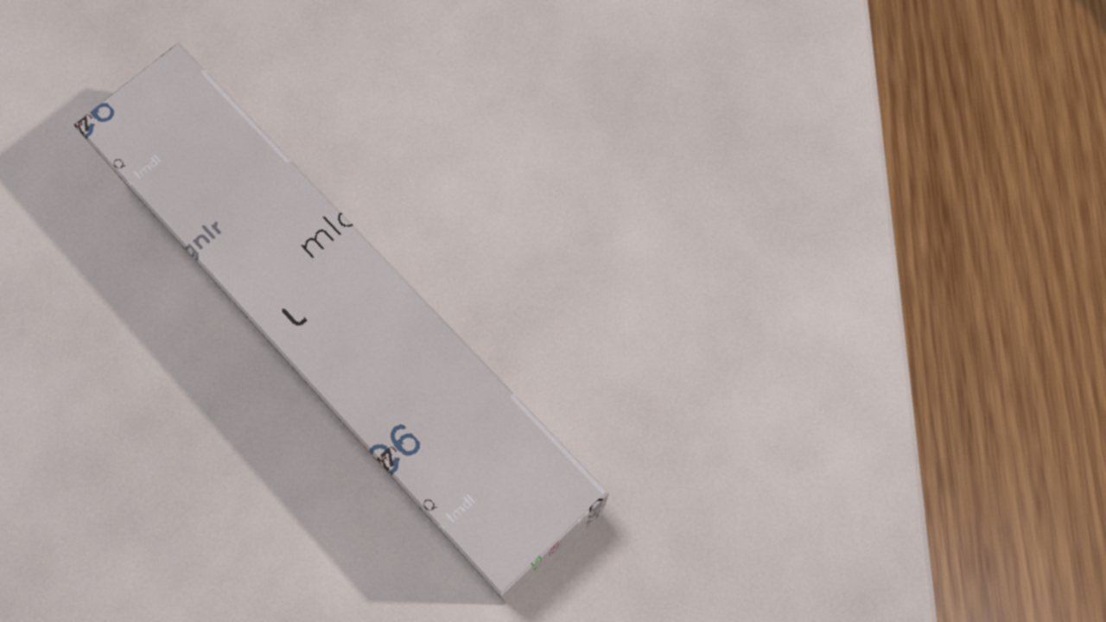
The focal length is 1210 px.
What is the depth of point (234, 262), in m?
0.342
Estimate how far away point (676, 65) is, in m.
0.410
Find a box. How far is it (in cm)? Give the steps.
Location: (346, 322)
Opposite edges: (289, 364), (395, 269)
Apparent size = √((395 - 289)² + (364 - 269)²) = 142 px
True size ≈ 4.0 cm
Distance = focal length · true size / apparent size = 1210 · 4.0 / 142 = 34.1 cm
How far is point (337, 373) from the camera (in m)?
0.333
